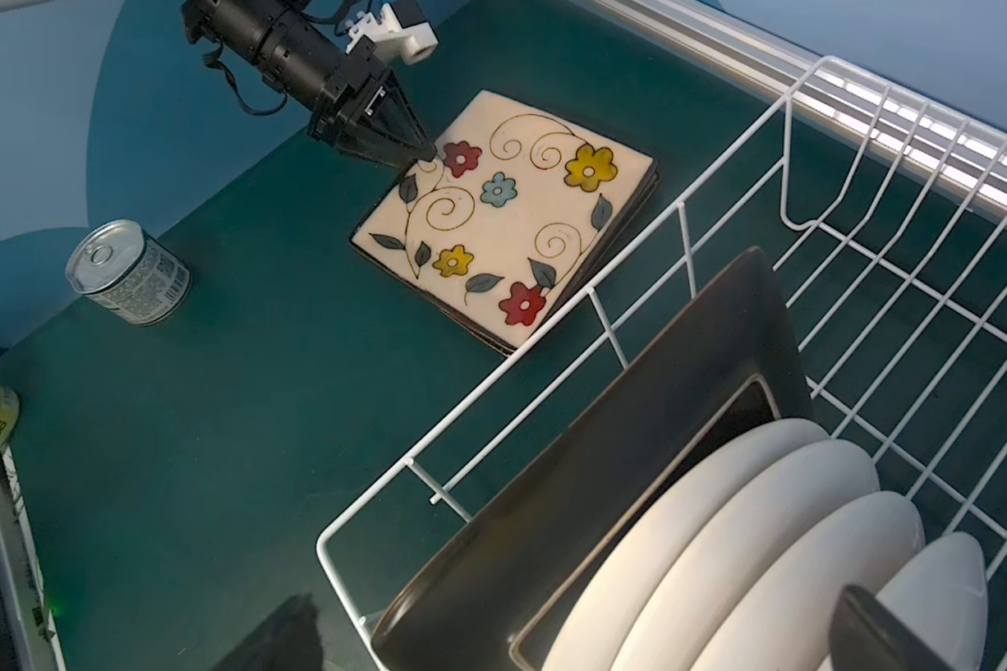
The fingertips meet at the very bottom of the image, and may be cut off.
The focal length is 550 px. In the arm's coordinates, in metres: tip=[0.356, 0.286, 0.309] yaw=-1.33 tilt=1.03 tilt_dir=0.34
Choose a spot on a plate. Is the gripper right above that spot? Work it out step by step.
Plate: at (627, 579)
Where the gripper would land: (611, 641)
Offset right in the picture: about 0.007 m
Offset up in the picture: about 0.018 m
Picture right, in the arm's axes = (cos(yaw), sin(yaw)) = (cos(-1.33), sin(-1.33)) = (0.238, -0.971)
Picture up, in the arm's axes = (-sin(yaw), cos(yaw)) = (0.971, 0.238)
Move = offset right * picture right + offset up * picture up = 0.007 * (0.238, -0.971) + 0.018 * (0.971, 0.238) = (0.019, -0.003) m
New position = tip + move = (0.356, 0.286) + (0.019, -0.003) = (0.375, 0.283) m
Distance to move = sqrt(0.019^2 + (-0.003)^2) = 0.019 m
Lined up (within 0.02 m)? 0.019 < 0.02, so yes
